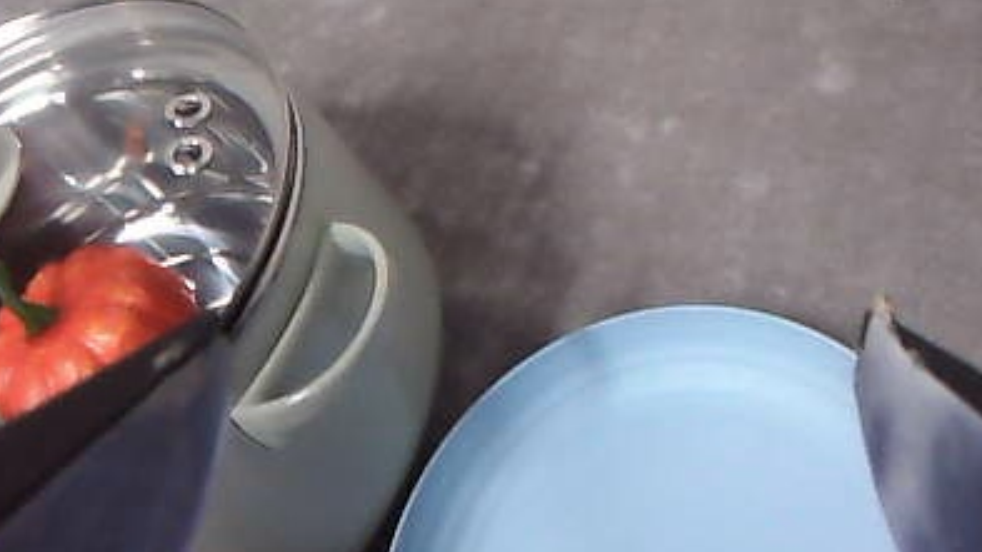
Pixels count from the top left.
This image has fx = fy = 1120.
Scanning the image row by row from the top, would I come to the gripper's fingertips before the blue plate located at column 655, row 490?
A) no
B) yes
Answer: B
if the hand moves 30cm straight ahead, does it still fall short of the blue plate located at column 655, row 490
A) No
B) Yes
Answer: A
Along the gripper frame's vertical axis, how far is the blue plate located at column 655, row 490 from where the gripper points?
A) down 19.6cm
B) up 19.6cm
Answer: A
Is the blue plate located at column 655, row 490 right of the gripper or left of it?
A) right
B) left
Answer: A
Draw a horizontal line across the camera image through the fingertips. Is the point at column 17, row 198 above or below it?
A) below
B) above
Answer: B
